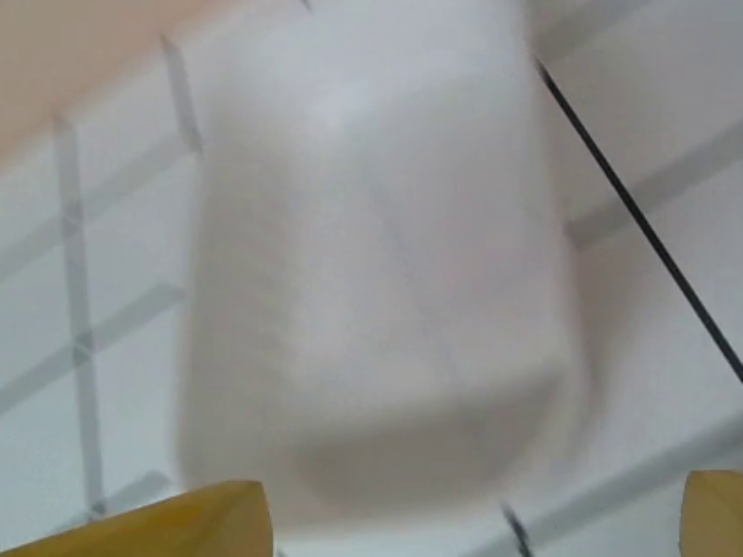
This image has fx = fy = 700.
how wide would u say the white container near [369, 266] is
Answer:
160 millimetres
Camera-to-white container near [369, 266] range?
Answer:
338 millimetres
